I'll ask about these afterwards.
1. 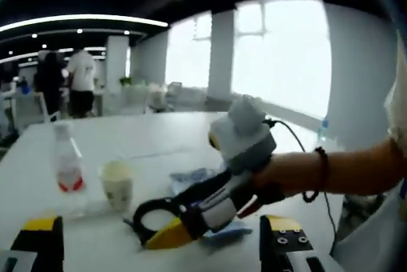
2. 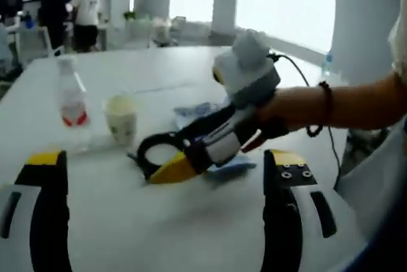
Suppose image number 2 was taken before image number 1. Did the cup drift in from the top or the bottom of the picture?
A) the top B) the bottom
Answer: A
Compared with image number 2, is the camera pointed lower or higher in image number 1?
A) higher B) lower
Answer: A
